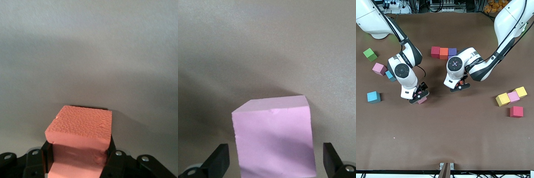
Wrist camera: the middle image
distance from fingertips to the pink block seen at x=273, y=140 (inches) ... 1.6
